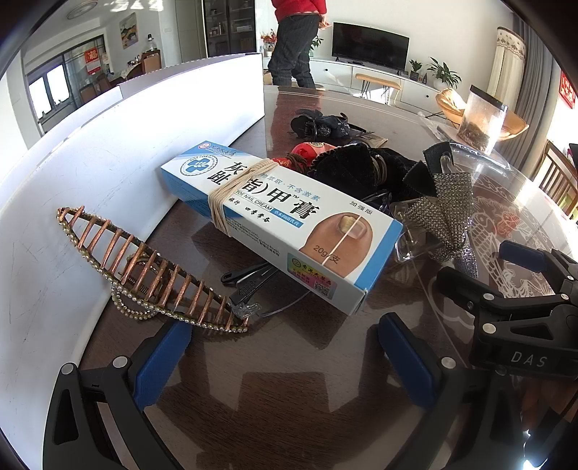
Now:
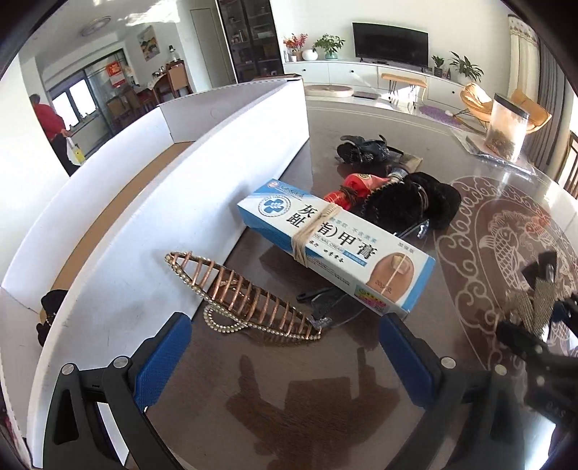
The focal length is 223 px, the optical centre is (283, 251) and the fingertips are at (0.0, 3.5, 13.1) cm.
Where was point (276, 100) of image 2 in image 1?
[225, 67]
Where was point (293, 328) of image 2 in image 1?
[209, 315]
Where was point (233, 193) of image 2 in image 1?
[160, 156]
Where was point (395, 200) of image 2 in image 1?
[338, 158]
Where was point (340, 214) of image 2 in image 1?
[275, 170]
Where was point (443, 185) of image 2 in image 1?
[408, 160]
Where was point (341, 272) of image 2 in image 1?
[266, 236]
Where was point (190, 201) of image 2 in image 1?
[107, 159]
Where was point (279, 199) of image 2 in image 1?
[205, 158]
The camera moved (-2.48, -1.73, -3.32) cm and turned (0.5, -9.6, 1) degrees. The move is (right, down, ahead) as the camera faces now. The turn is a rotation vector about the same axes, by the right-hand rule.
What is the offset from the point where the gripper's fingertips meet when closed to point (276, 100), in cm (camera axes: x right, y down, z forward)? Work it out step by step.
Same point in image 1: (225, 67)
Lens distortion: too large to triangulate
Estimated depth ≈ 20.3 cm
Right of the camera ≈ -0.8 cm
Down from the camera ≈ -16.4 cm
Offset = (right, down, depth) - fingertips = (-0.8, -16.4, 20.3) - (0.0, 3.5, 13.1) = (-0.8, -19.9, 7.2) cm
Would the fingertips close on that exact spot? no
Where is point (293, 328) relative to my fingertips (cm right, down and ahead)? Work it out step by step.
Same point in image 1: (209, 315)
Lens distortion: too large to triangulate
Estimated depth ≈ 14.2 cm
Right of the camera ≈ 0.7 cm
Down from the camera ≈ 5.1 cm
Offset = (right, down, depth) - fingertips = (0.7, 5.1, 14.2) - (0.0, 3.5, 13.1) = (0.7, 1.6, 1.1) cm
Would the fingertips close on that exact spot? no
